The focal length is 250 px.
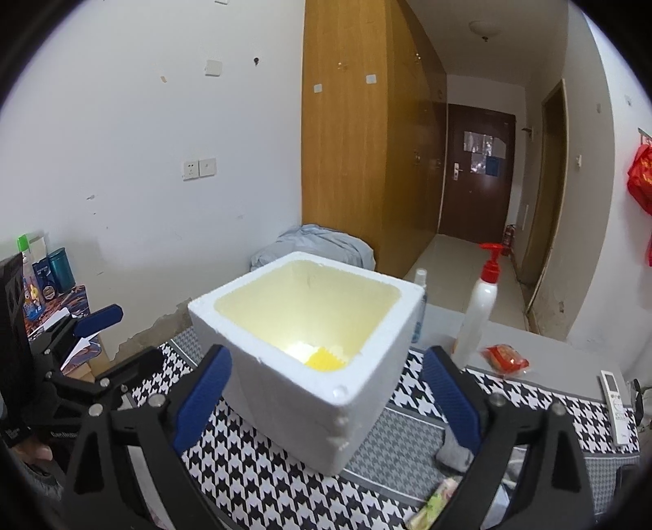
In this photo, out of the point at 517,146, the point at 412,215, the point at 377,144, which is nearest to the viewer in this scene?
the point at 377,144

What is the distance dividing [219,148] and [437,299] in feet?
6.203

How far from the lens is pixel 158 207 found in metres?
0.872

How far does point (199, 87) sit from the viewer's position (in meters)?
0.793

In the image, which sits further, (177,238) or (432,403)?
(177,238)

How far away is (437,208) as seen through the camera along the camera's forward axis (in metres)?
3.218

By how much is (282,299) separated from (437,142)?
120.34 inches

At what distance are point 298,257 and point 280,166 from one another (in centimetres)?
128.4

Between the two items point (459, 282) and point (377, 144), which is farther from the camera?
point (459, 282)

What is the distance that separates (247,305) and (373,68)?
1476 mm

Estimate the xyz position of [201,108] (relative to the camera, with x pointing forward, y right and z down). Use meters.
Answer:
(0.853, -0.582, -0.785)

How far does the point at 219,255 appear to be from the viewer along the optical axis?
1235mm

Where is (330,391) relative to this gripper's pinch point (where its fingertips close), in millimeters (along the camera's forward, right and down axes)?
(11, 1, 33)

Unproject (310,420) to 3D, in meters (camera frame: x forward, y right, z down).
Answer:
(0.157, -0.012, 0.102)

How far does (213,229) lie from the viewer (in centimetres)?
115.9

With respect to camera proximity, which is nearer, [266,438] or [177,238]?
[266,438]

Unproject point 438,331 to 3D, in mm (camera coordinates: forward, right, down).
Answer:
(434, 213, 103)

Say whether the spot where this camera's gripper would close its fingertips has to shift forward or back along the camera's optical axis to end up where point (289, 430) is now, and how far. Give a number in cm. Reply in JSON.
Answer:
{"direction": "forward", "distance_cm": 6.0}

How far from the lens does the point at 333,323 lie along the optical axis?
1.080 ft

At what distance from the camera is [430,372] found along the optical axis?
10.0 cm

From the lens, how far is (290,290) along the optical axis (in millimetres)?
323

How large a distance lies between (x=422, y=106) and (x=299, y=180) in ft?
4.325

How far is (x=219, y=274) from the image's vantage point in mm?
1266

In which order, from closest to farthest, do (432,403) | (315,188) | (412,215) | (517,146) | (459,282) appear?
(432,403)
(315,188)
(412,215)
(459,282)
(517,146)

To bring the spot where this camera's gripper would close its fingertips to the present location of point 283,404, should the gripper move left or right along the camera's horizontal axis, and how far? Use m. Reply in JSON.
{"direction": "left", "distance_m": 0.034}

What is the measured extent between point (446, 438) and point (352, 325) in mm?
195

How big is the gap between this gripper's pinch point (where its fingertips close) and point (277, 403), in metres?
0.085
